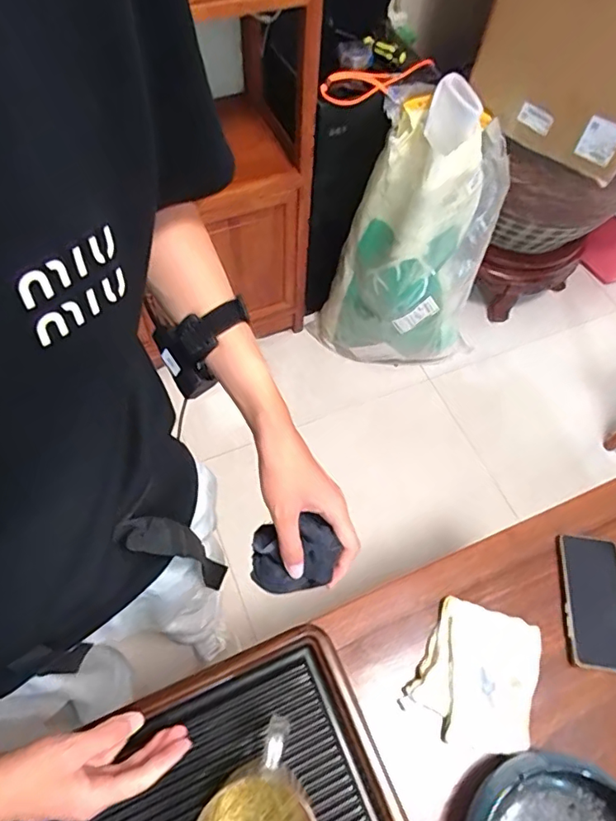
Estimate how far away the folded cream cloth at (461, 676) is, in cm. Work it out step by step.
Edge pixels: (497, 611), (454, 746)
True span ~ 16.8 cm
Span in the image = sqrt((497 - 454)**2 + (746 - 611)**2) = 142 px
Focal length ~ 530 px
Distance from the camera = focal length * true span / span in the image = 530 * 16.8 / 142 = 62.7 cm
